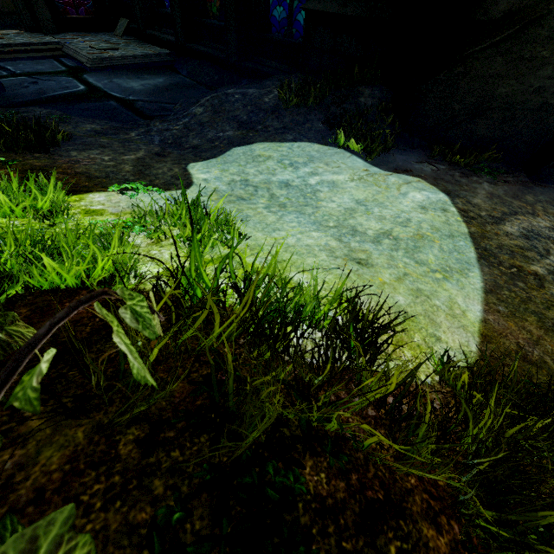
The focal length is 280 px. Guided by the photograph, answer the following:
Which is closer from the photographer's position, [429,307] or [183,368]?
[183,368]

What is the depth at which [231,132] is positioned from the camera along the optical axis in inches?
231

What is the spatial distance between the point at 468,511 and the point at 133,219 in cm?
306

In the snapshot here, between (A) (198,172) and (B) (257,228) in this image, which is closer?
(B) (257,228)

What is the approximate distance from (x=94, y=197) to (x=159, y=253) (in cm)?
161

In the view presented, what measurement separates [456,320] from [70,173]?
4.87 metres

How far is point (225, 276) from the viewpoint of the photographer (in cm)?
220

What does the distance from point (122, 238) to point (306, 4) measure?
7308 mm

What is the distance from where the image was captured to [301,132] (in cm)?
578

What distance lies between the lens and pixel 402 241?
307cm

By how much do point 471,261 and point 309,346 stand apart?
2.37 metres

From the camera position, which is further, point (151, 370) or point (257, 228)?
point (257, 228)

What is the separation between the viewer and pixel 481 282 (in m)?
2.65

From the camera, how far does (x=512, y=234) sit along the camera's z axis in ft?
11.8

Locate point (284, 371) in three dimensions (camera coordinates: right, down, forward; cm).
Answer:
(3, 41, 119)

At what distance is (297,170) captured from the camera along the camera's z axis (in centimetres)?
480

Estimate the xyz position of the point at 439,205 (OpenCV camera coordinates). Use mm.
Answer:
(2341, -1030, 3996)

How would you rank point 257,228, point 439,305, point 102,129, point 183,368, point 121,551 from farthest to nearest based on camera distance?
point 102,129
point 257,228
point 439,305
point 183,368
point 121,551

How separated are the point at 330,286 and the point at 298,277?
0.28 m

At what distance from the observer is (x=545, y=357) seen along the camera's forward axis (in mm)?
2027

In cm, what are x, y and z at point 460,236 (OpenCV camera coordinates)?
(220, -48, 333)

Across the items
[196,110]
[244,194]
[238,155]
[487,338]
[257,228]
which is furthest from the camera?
[196,110]

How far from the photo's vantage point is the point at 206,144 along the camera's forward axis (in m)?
5.57
